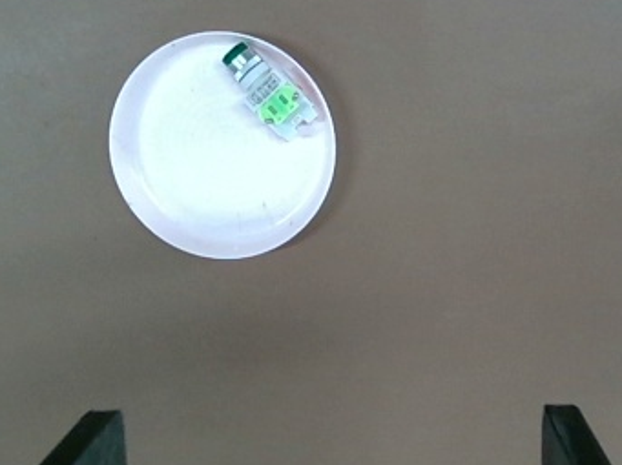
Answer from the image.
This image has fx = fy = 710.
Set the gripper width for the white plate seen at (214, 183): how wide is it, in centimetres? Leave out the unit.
18.4
